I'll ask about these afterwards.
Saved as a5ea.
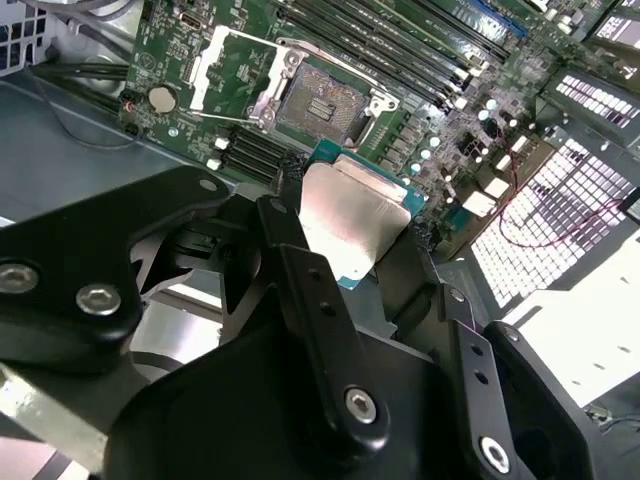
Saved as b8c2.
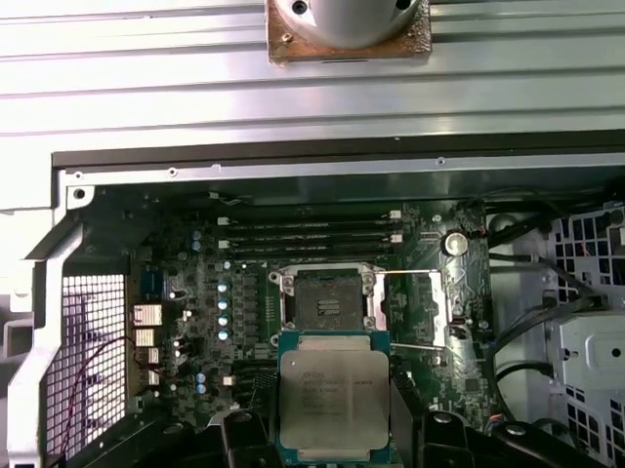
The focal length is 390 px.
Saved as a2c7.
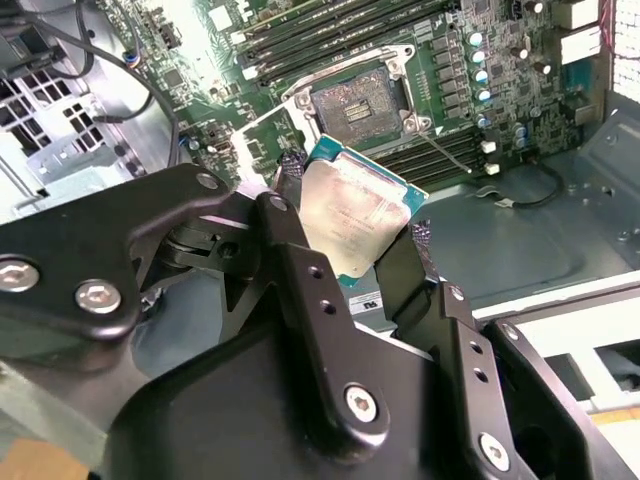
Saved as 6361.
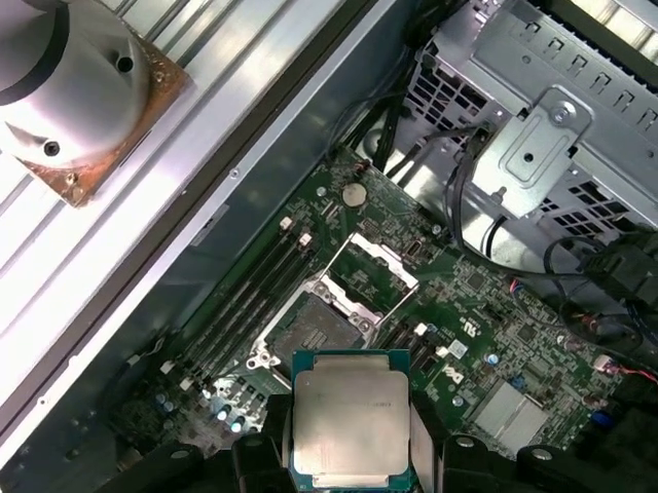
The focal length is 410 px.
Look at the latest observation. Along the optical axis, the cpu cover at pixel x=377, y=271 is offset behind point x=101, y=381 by 2.9 inches.
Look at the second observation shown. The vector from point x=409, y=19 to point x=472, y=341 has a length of 11.8 inches.
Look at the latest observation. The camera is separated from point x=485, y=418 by 12.5 inches.
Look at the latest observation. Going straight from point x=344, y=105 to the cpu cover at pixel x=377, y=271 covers 5.2 inches.
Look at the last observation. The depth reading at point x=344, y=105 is 11.6 inches.
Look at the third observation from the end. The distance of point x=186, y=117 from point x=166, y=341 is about 8.3 inches.
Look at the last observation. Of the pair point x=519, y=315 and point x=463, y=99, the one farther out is point x=519, y=315.
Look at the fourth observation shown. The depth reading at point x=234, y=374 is 13.1 inches.
